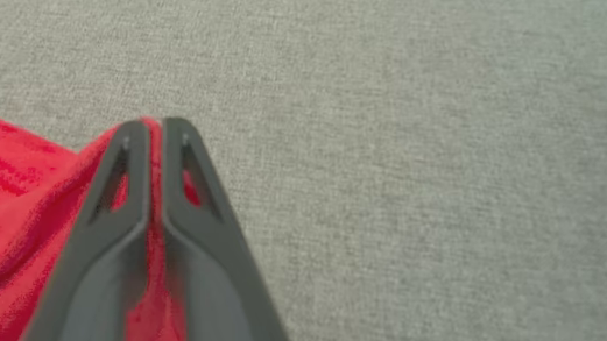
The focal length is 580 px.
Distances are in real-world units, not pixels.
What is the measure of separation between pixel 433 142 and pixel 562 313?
0.058 meters

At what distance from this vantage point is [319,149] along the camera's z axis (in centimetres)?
19.1

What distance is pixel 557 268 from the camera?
180 millimetres

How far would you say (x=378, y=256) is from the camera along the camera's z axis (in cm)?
17.1

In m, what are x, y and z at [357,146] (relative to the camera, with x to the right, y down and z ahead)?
(0.016, -0.008, 0.194)

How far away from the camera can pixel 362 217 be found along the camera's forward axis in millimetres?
178

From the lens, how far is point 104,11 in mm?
223

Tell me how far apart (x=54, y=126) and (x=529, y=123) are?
6.16 inches

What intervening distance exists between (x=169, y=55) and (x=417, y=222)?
10.2 centimetres

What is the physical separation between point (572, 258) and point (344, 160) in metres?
0.064

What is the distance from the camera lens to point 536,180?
198 millimetres

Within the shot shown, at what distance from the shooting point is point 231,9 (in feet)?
0.777

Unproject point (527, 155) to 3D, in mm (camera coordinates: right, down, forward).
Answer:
(67, -6, 204)

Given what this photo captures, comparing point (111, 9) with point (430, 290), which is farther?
point (111, 9)

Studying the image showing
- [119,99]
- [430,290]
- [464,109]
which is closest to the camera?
[430,290]

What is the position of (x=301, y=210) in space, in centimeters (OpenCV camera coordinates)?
(-0.1, 1.1, 17.5)

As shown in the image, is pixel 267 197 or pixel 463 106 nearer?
pixel 267 197

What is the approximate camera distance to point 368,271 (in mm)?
167

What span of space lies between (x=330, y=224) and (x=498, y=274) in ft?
0.143

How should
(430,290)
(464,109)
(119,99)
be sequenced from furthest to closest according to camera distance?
(464,109)
(119,99)
(430,290)

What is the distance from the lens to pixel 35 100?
7.20 inches

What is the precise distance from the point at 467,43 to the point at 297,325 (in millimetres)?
139

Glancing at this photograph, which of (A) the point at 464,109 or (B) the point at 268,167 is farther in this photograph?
(A) the point at 464,109
